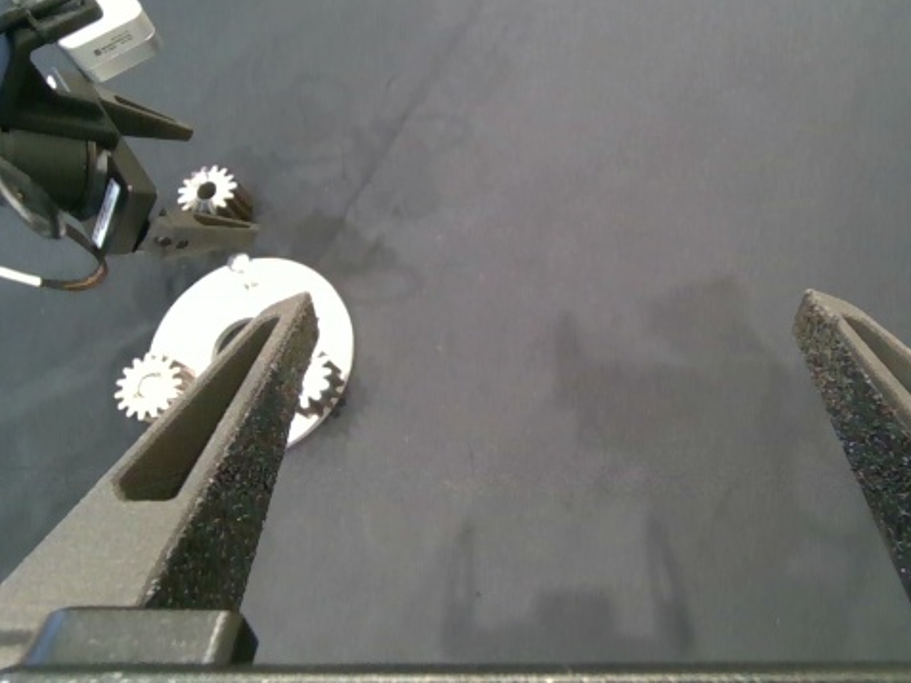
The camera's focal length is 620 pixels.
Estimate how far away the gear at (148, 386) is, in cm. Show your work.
Actual size ≈ 4.4 cm
Opposite edges: (124, 410), (173, 362)
Size in the image = √((173 − 124)² + (410 − 362)²) = 69 px
Distance from the camera = focal length × actual size / size in the image = 620 × 4.4 / 69 = 39.5 cm
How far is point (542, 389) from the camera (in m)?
0.388
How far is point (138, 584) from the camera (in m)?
0.067
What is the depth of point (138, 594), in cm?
6.7
